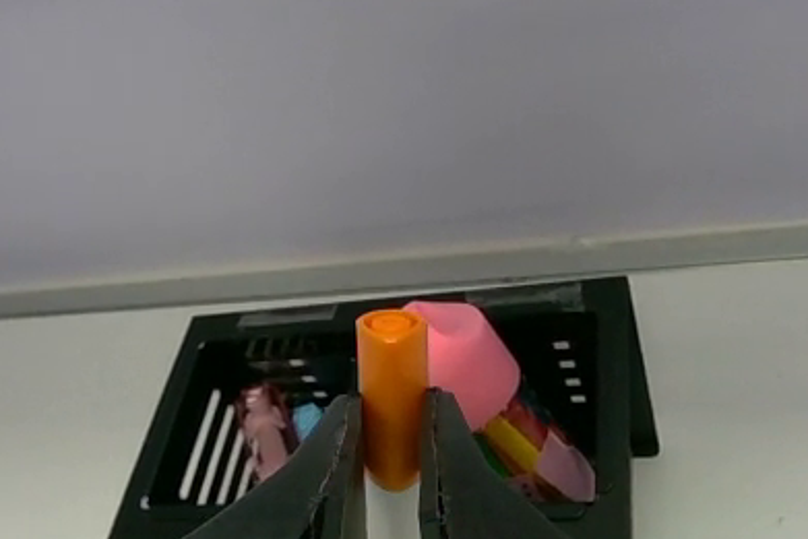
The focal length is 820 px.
How far should the jaws open to grab the yellow cap at <391, 335>? Reply in plain English. For the yellow cap at <391, 335>, the width is 1.0 centimetres.
What is the distance between the camera and the yellow cap at <391, 335>? Reply in plain English. From where the picture was taken, the yellow cap at <391, 335> is about 13.2 centimetres away.
I need the length of the yellow cap at <391, 335>. Reply in plain English. In real life, the yellow cap at <391, 335> is about 3.2 centimetres long.
